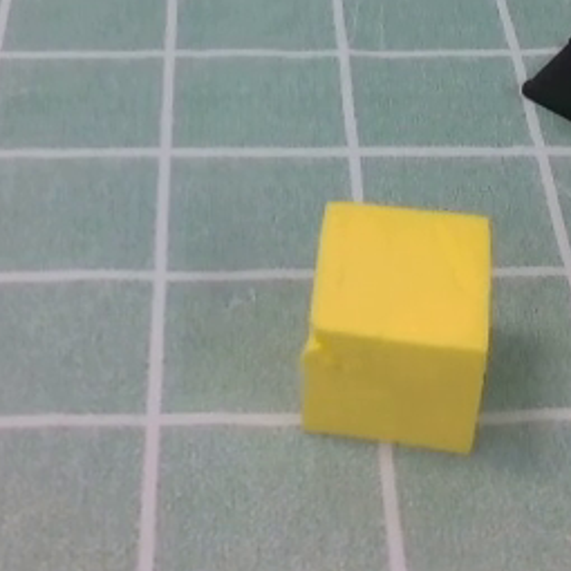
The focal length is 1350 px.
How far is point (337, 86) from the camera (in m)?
0.365
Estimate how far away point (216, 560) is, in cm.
26.1
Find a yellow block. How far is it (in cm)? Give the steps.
Location: (397, 323)
Endpoints: (382, 443), (416, 210)
Apparent size = sqrt((416 - 382)^2 + (443 - 210)^2) = 235 px
Actual size: about 4.8 cm
Distance from the camera = focal length * actual size / apparent size = 1350 * 4.8 / 235 = 27.6 cm
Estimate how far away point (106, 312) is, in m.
0.306
